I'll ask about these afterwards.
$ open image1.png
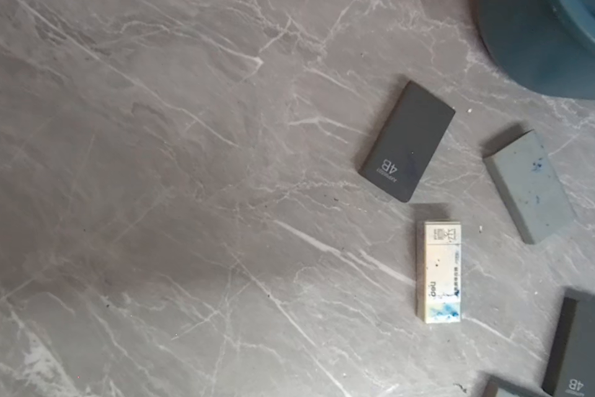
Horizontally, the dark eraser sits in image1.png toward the right.
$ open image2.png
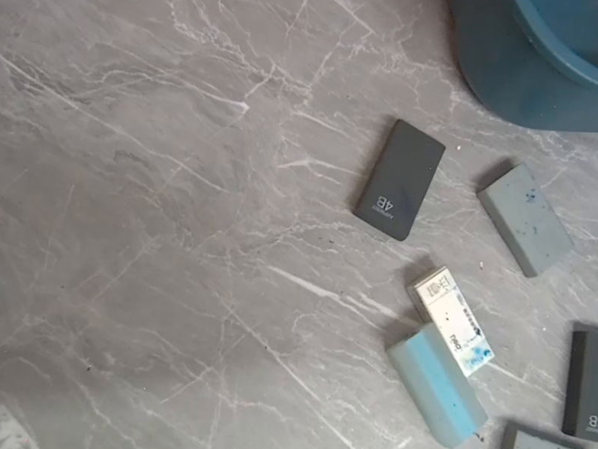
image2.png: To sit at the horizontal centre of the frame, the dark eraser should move left.
